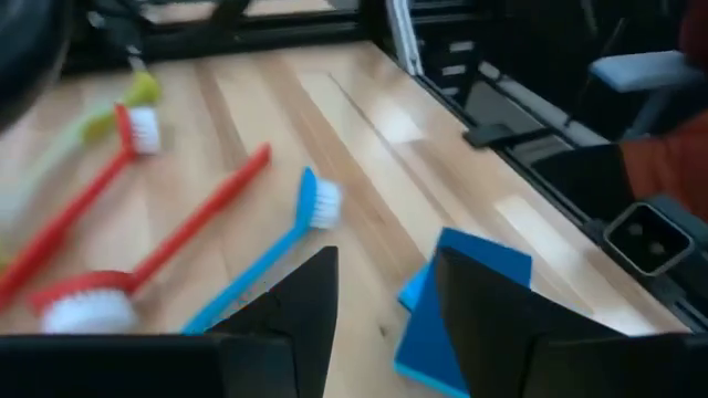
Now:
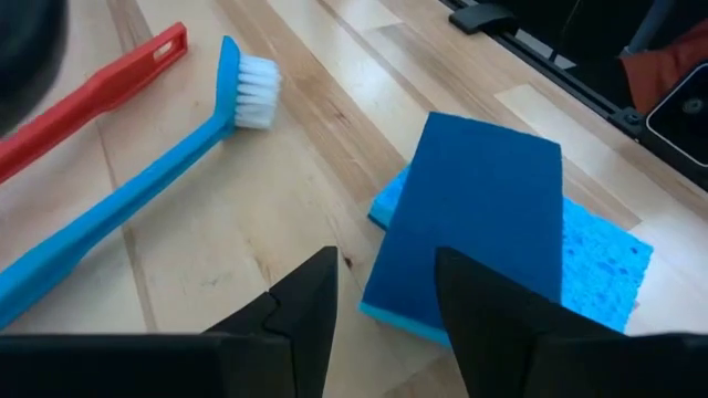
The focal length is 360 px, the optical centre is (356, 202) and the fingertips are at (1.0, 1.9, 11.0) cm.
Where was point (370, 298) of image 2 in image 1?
[401, 361]
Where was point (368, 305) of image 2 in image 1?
[399, 364]
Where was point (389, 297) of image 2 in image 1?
[415, 359]
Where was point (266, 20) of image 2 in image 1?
[323, 134]
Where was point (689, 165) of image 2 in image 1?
[637, 272]
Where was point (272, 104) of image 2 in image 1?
[335, 216]
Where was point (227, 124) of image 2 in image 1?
[304, 228]
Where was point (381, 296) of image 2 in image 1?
[408, 361]
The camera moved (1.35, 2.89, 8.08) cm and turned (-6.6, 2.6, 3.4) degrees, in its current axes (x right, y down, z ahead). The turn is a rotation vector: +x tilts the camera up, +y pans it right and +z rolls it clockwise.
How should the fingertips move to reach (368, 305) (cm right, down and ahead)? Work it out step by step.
In image 1: (399, 364)
Lens distortion: small
With the camera's turn undone = (399, 364) rotated by (6.6, -2.6, -3.4) degrees = (389, 314)
Parallax in x = 389 - 368 = 21 px
Pixels from centre = 389 - 356 = 33 px
Depth = (focal length * move right - pixels from centre * move ahead) / parallax = (360 * 1.35 - 33 * 8.08) / 21 = (486 - 266.64) / 21 = 219.36 / 21 = 10.4 cm
Right of the camera = (x - centre x) * depth / focal length = (368 - 356) * 10.4 / 360 = 0.3 cm
Down from the camera = (y - centre y) * depth / focal length = (305 - 202) * 10.4 / 360 = 3.0 cm
From the fingertips = (right, down, depth) - fingertips = (0.3, 3.0, 10.4) - (1.0, 1.9, 11.0) = (-0.7, 1.1, -0.6) cm
Between the fingers? yes
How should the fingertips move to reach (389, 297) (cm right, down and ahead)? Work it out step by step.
In image 1: (415, 359)
Lens distortion: small, but the point shifts too little to triangulate reliably
Estimated depth: about 11.2 cm
Right of the camera = (x - centre x) * depth / focal length = (389 - 356) * 11.2 / 360 = 1.0 cm
Down from the camera = (y - centre y) * depth / focal length = (297 - 202) * 11.2 / 360 = 3.0 cm
From the fingertips = (right, down, depth) - fingertips = (1.0, 3.0, 11.2) - (1.0, 1.9, 11.0) = (0.0, 1.1, 0.2) cm
Between the fingers? maybe
